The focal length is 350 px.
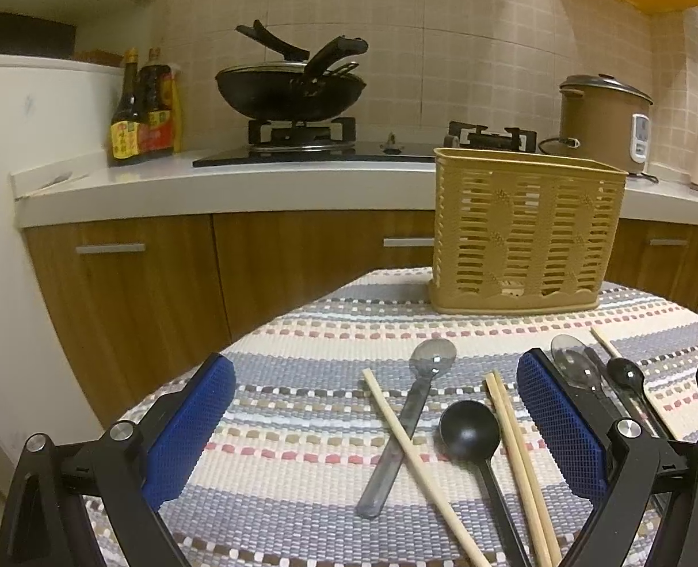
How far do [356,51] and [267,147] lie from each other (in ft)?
0.97

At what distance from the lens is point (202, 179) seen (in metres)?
0.40

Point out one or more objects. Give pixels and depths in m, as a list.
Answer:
- black ladle [472, 438]: 0.176 m
- grey spoon [412, 412]: 0.215 m
- wok [291, 92]: 0.531 m
- tan slotted utensil basket [527, 236]: 0.274 m
- striped table mat [291, 429]: 0.207 m
- kitchen counter [239, 187]: 0.404 m

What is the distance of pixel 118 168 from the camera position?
59.0 centimetres

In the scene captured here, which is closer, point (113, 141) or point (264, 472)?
point (264, 472)

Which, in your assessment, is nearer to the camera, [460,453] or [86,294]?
[460,453]

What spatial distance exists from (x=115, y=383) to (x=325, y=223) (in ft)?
1.69

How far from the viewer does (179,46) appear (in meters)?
0.78

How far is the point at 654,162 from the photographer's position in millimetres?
915

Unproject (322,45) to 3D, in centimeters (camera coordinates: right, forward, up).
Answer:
(-8.5, 80.9, 64.5)

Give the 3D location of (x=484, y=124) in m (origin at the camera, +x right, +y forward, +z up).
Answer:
(0.395, 0.914, 0.467)

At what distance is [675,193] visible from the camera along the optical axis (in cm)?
47.3

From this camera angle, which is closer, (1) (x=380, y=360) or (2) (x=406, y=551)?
(2) (x=406, y=551)

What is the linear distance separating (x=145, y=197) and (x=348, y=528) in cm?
43.4

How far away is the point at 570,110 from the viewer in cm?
68.4

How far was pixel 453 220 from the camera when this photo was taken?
28.0 cm

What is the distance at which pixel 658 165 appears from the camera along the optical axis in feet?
2.91

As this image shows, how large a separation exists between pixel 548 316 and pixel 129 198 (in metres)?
0.52
